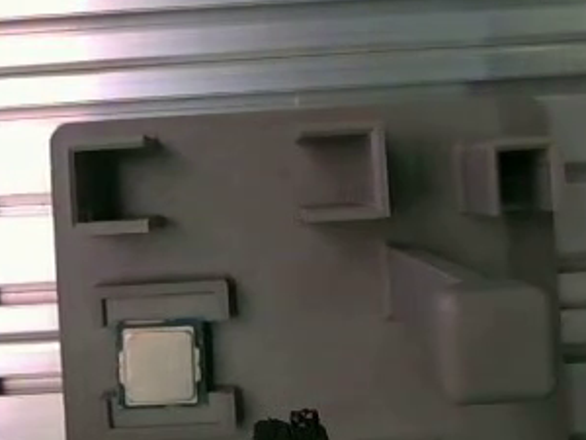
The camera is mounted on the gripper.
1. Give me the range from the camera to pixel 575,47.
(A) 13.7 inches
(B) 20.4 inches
(A)
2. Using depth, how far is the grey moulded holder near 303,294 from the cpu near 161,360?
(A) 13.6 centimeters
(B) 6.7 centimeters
(B)
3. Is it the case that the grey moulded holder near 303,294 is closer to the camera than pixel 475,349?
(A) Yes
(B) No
(B)
